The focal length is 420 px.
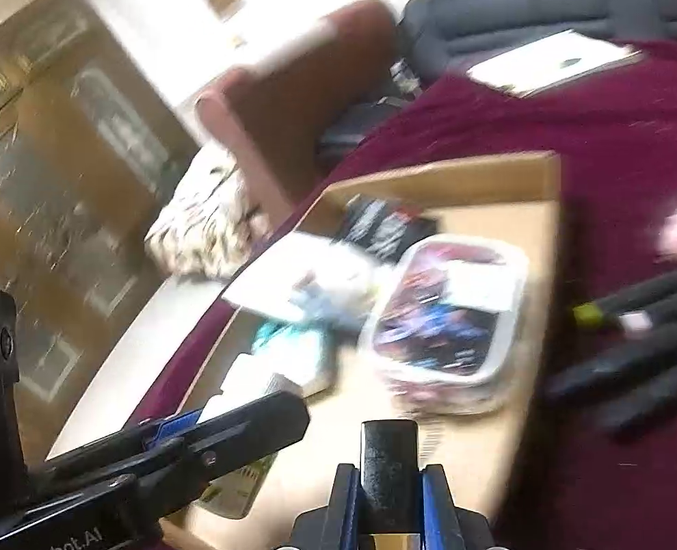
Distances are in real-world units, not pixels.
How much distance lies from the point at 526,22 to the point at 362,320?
1.433 m

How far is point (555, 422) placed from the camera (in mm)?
166

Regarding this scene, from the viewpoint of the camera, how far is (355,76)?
1558mm

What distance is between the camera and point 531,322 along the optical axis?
0.186 metres

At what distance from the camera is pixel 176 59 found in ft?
8.770

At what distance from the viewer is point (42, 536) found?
0.063 meters

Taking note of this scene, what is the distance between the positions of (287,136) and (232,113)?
222mm

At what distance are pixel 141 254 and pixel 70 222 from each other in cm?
64.0

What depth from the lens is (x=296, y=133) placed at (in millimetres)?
1430

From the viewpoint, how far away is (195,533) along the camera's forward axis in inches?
8.51

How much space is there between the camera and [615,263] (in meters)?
0.215

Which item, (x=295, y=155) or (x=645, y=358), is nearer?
(x=645, y=358)

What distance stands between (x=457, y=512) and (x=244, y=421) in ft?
0.226

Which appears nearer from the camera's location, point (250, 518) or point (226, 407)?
point (226, 407)

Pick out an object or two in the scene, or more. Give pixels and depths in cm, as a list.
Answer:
- dark red tablecloth (663,544): 10.1 cm

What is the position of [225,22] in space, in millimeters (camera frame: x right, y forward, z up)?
(-729, 2227, 1613)

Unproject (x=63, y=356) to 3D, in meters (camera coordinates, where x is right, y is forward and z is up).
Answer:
(-2.011, 2.541, -0.467)

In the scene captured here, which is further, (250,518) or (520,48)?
(520,48)
